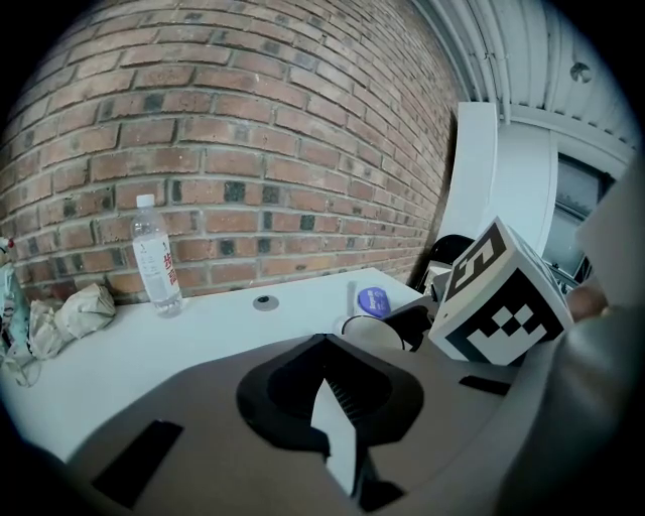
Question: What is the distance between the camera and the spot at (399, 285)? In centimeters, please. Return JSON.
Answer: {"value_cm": 51.4}

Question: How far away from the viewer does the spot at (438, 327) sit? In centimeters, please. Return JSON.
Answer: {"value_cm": 6.8}

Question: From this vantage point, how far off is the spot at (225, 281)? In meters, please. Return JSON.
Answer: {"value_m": 0.322}

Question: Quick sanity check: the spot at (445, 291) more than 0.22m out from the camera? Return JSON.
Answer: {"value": false}

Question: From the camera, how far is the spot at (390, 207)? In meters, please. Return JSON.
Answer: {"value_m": 0.561}

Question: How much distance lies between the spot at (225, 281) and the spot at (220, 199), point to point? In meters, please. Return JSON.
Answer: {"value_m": 0.185}

